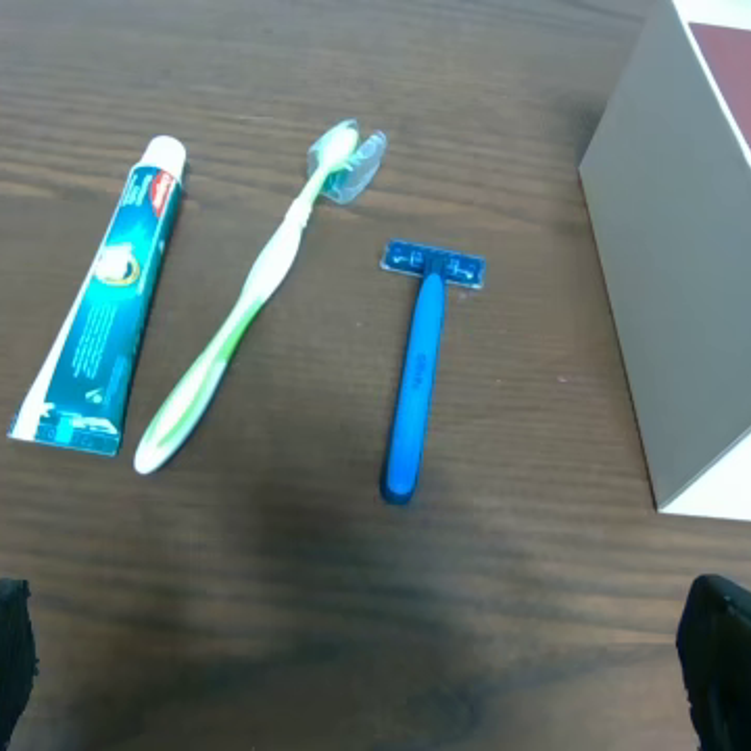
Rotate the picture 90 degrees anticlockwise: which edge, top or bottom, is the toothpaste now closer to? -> bottom
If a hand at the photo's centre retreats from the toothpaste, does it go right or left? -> right
